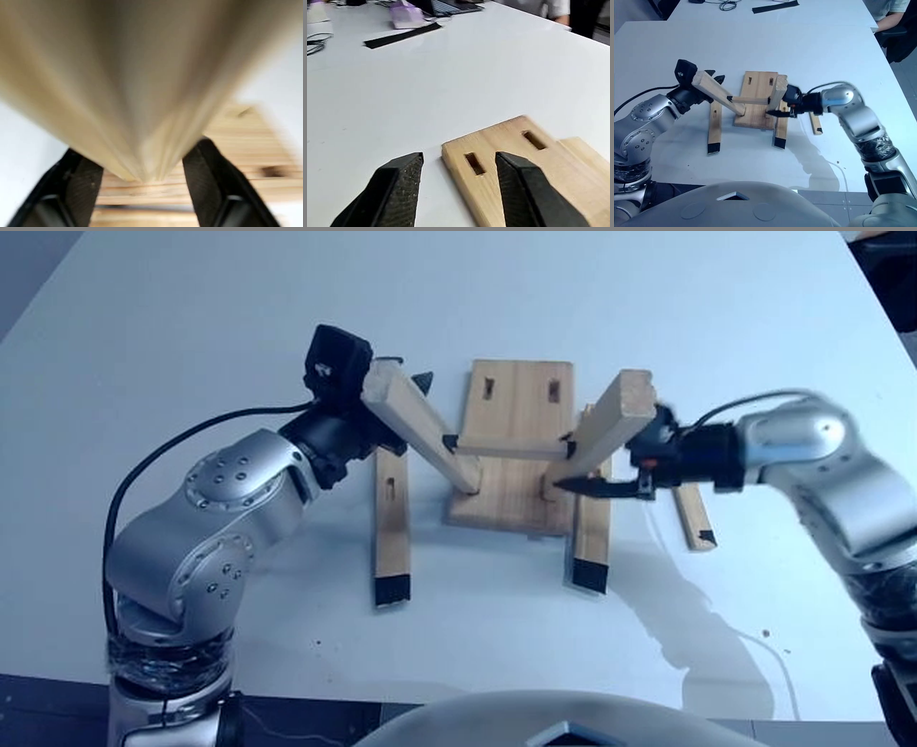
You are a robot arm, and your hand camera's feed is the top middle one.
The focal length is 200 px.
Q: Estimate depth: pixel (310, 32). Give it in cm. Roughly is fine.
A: approx. 67 cm
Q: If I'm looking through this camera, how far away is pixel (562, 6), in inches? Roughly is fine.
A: approx. 40 in
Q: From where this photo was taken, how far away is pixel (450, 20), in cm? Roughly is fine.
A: approx. 84 cm
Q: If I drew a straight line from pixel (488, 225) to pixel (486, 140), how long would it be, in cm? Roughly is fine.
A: approx. 12 cm
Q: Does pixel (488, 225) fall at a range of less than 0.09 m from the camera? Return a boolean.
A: false
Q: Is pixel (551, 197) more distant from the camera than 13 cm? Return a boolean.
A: false
